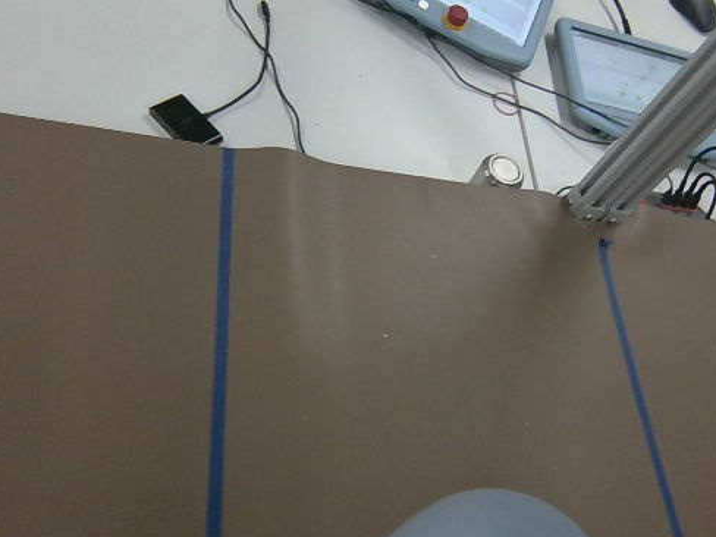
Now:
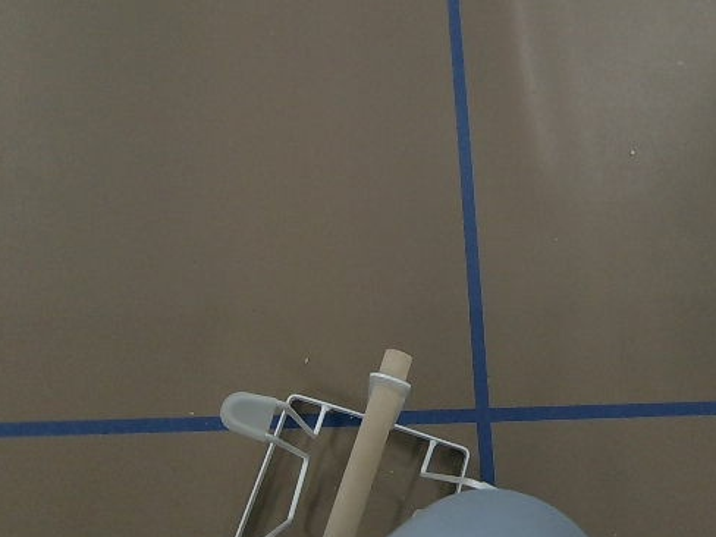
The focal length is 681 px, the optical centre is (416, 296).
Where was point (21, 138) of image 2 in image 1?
out of view
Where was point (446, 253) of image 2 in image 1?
[191, 428]
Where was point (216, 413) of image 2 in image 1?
out of view
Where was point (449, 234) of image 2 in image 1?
[196, 408]
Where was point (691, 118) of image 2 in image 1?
[440, 307]
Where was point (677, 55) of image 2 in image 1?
[431, 249]
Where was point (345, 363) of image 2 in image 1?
out of view
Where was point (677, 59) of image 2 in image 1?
[431, 253]
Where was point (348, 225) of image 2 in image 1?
[86, 395]
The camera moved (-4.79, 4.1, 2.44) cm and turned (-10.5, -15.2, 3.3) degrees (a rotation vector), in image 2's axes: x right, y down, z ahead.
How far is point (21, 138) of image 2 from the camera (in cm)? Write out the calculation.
Same point in image 1: out of view, so can't triangulate
Depth ≈ 53.1 cm
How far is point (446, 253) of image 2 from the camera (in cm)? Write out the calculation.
Same point in image 1: (191, 428)
Lens distortion: small
Without the rotation = (191, 428) rotated by (10.5, 15.2, -3.3) degrees = (386, 305)
Disparity in x = 386 − 446 = -60 px
Pixels from centre = 386 − 416 = -30 px
Depth = (focal length × move right − pixels from centre × move ahead) ÷ disparity = (681 × (-4.79) − (-30) × 2.44) ÷ (-60) = (-3261.99 − (-73.2)) ÷ (-60) = -3188.79 ÷ (-60) = 53.1 cm
